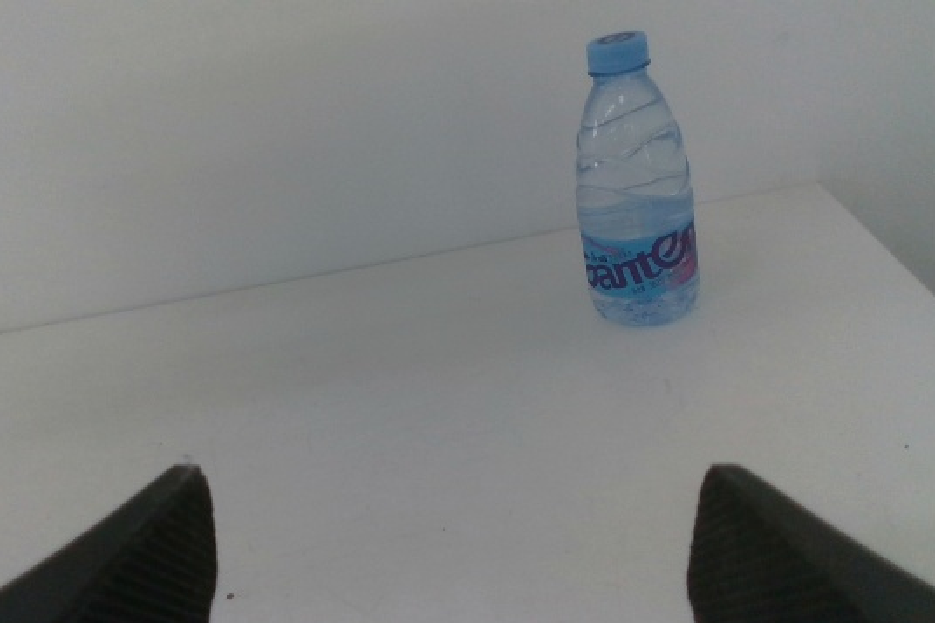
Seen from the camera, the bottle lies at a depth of 0.434 m.
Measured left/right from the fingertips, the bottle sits 0.115 m to the right.
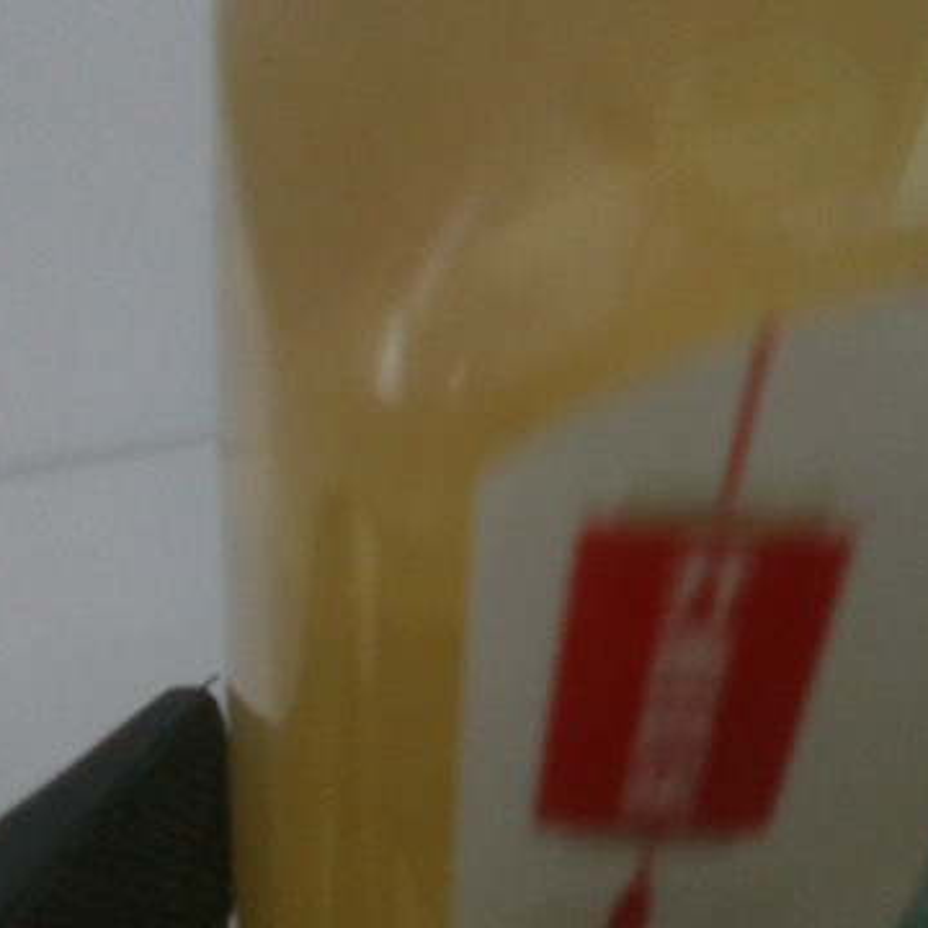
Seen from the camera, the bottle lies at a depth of 0.244 m.
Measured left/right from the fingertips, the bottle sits 0.045 m to the right.
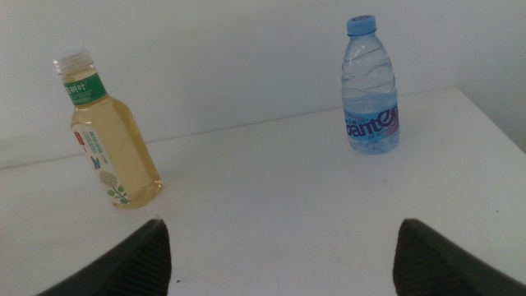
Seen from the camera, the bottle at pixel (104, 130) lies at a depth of 0.439 m.
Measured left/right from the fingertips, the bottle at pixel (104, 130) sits 0.193 m to the left.
